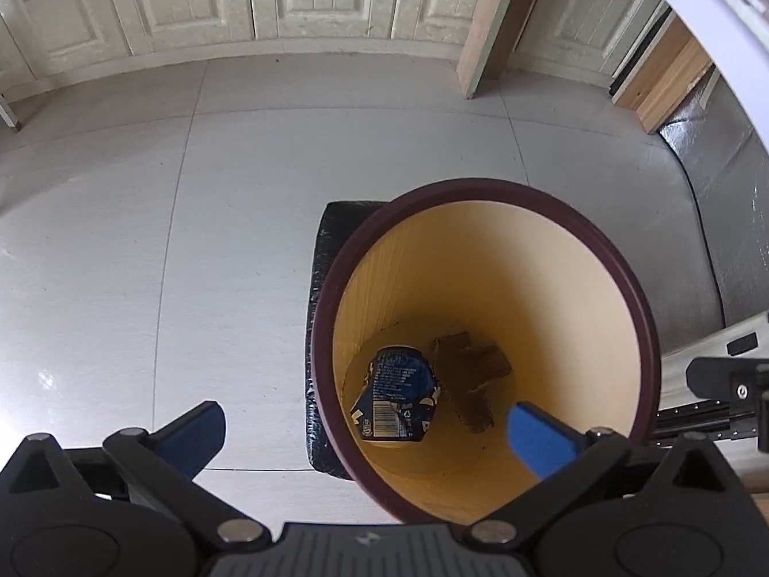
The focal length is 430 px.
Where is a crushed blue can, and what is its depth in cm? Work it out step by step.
Position in the image: (396, 394)
Opposite edges: (380, 442), (417, 350)
Size in pixels = √((417 − 380)² + (442 − 350)²) = 99 px
Real size ≈ 10.6 cm
Distance from the camera = focal length × real size ÷ size in pixels = 430 × 10.6 ÷ 99 = 46.0 cm
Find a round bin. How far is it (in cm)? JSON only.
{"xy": [638, 300], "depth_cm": 27.2}
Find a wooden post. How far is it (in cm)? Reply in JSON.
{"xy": [494, 1], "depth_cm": 71.6}
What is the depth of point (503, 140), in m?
0.951
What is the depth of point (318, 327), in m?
0.250
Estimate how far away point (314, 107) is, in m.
0.929
